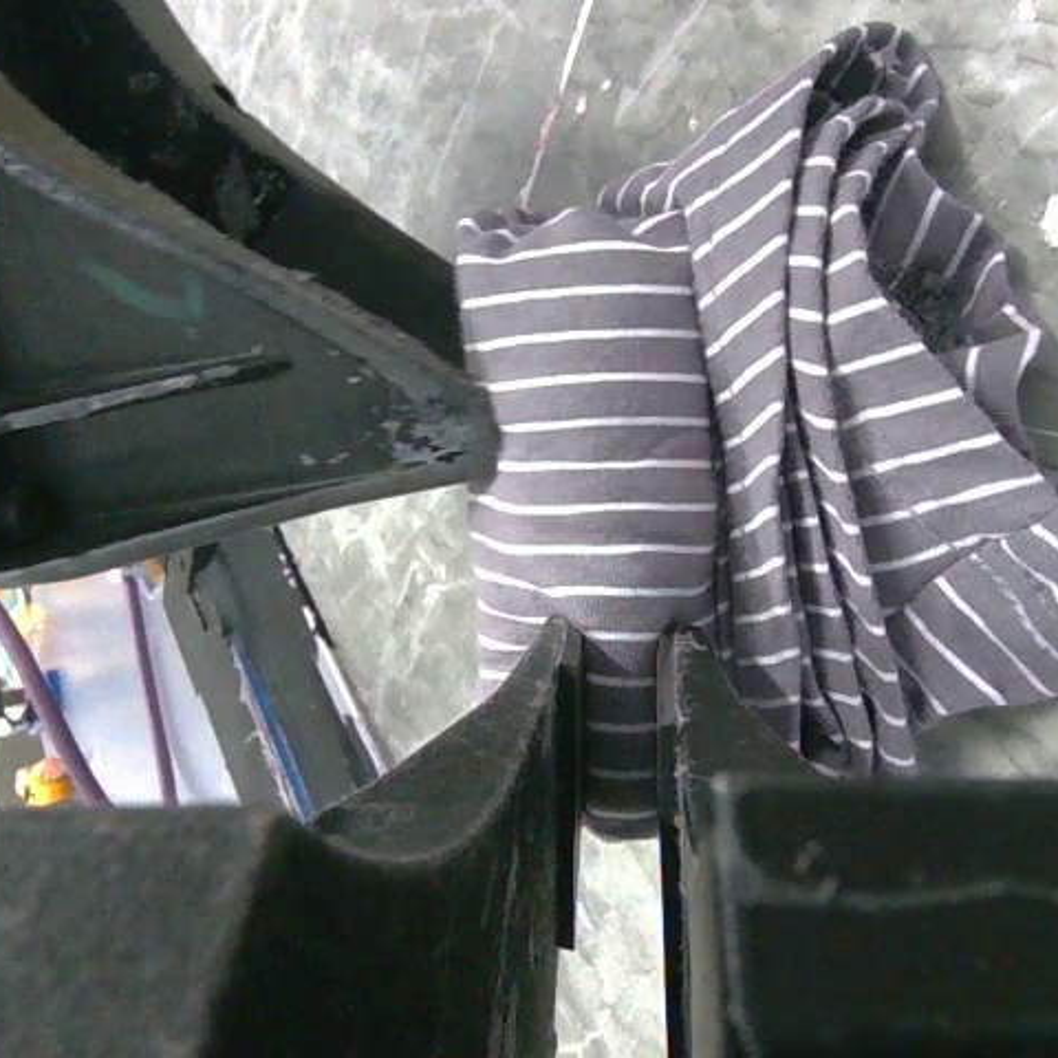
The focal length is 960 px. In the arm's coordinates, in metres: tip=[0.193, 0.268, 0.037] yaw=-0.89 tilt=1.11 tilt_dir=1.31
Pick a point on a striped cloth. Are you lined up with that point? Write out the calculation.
Striped cloth: at (750, 336)
Where the gripper would land if it went straight down: (762, 625)
Error right in the picture: about 0.022 m
Error up in the picture: about 0.045 m
Picture right, in the arm's axes = (cos(yaw), sin(yaw)) = (cos(-0.89), sin(-0.89)) = (0.629, -0.777)
Picture up, in the arm's axes = (-sin(yaw), cos(yaw)) = (0.777, 0.629)
Move = error right * picture right + error up * picture up = 0.022 * (0.629, -0.777) + 0.045 * (0.777, 0.629) = (0.049, 0.011) m
Goal = tip + move = (0.193, 0.268) + (0.049, 0.011) = (0.242, 0.279) m
Length of the move = sqrt(0.049^2 + 0.011^2) = 0.050 m
Lined up (within 0.02 m)? 0.050 >= 0.02, so no
